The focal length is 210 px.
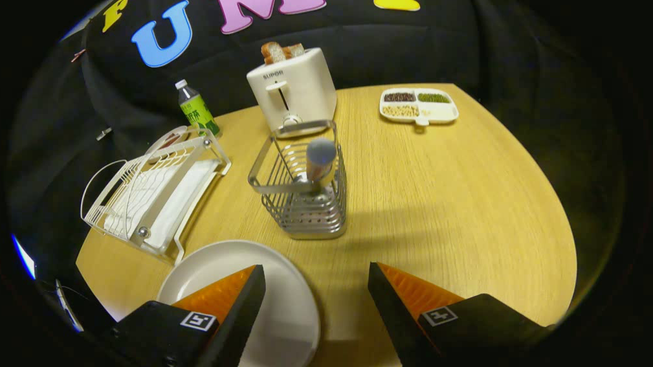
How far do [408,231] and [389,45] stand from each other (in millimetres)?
646

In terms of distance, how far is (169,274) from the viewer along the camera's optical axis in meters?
0.181

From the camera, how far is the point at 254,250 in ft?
0.671

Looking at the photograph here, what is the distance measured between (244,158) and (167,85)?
2.083 feet

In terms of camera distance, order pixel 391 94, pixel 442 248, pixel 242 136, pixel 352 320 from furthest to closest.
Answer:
pixel 242 136 > pixel 391 94 > pixel 442 248 > pixel 352 320

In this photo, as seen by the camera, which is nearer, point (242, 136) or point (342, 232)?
point (342, 232)

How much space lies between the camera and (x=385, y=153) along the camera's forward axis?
301 mm

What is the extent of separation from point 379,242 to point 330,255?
51 mm

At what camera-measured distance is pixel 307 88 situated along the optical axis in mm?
317

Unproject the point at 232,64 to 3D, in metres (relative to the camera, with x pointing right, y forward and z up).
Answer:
(-0.307, 0.548, 0.457)

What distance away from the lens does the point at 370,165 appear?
0.944ft

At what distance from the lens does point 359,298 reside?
0.158m

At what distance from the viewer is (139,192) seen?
398 millimetres

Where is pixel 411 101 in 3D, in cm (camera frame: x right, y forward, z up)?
(17.2, 37.4, 18.8)

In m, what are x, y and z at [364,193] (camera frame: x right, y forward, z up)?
(0.045, 0.251, -0.014)

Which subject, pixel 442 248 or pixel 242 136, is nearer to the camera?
pixel 442 248

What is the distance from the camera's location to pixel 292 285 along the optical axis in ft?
0.573

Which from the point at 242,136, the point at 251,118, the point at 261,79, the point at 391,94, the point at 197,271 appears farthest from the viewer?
the point at 251,118

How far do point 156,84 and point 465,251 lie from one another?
3.473ft

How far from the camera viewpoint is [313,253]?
205 mm

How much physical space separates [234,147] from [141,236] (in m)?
0.312

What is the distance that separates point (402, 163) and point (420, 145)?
0.055 m

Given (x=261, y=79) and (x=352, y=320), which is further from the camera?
(x=261, y=79)
